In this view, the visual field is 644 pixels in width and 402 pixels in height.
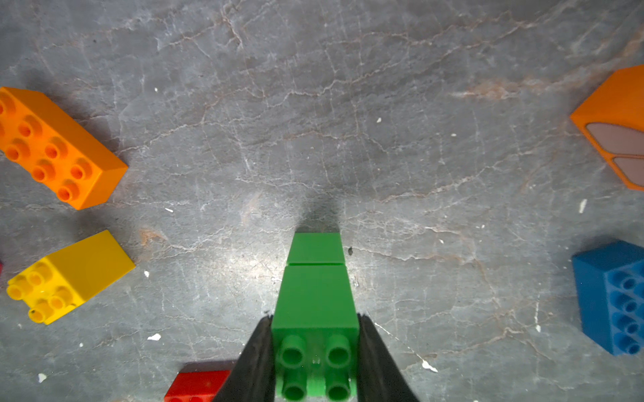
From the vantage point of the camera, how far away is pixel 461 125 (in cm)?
13.7

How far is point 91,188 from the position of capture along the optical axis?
0.13 m

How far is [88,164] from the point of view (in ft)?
0.42

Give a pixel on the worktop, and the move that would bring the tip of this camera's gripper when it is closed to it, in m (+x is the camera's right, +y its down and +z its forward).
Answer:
(313, 104), offset (-0.002, -0.105, 0.041)

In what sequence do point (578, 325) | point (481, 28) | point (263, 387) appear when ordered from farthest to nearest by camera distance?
point (578, 325)
point (481, 28)
point (263, 387)

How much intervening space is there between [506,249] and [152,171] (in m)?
0.24

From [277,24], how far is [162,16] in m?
0.07

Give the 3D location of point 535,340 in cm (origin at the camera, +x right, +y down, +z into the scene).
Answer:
(16.7, 9.9, 17.1)

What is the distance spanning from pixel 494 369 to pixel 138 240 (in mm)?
288

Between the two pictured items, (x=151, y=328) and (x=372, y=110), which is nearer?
(x=372, y=110)

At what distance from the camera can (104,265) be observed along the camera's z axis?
14.7 cm

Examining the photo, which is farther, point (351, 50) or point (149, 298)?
point (149, 298)

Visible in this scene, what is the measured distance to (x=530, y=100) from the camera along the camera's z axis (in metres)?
0.13

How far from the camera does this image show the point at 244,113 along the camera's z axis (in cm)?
13.9

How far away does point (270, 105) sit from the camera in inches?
5.40

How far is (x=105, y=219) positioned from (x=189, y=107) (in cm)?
9.8

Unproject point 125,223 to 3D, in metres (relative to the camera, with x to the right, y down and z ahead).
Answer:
(-0.134, 0.015, 0.158)

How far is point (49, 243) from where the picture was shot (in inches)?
6.45
